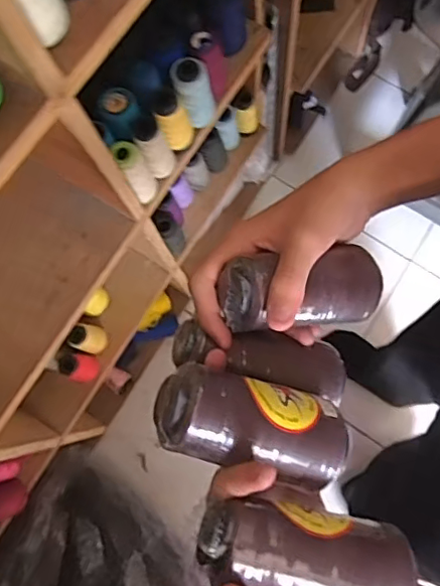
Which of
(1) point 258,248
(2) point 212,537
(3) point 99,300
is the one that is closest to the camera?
(2) point 212,537

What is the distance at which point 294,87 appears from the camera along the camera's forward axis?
110.7cm

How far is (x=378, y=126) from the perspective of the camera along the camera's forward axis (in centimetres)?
142.4

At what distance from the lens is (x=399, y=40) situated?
4.695 ft

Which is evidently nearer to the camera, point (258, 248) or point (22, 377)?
point (258, 248)

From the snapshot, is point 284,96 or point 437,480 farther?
point 284,96

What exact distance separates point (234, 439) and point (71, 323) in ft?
1.506

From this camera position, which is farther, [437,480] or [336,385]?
[437,480]

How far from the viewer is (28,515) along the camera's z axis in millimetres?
1159

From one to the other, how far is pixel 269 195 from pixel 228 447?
116.8cm

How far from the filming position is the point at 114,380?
49.83 inches

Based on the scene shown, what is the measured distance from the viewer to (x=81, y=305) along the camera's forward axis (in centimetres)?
72.3

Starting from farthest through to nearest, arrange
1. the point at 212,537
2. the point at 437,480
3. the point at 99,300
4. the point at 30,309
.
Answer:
the point at 99,300
the point at 437,480
the point at 30,309
the point at 212,537

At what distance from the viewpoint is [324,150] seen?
1.447 meters

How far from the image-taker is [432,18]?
1.448 meters

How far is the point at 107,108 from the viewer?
620 millimetres

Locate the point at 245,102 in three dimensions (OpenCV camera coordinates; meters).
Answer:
(0.044, -0.333, 0.944)

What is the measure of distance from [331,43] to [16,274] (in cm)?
86.4

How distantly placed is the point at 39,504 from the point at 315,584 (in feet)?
3.126

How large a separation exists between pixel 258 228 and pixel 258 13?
0.510 meters

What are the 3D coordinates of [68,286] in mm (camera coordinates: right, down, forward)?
(-188, -12, 715)

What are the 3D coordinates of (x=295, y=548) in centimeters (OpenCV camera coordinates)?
(4.0, 13.1, 31.9)

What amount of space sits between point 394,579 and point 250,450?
0.099 metres
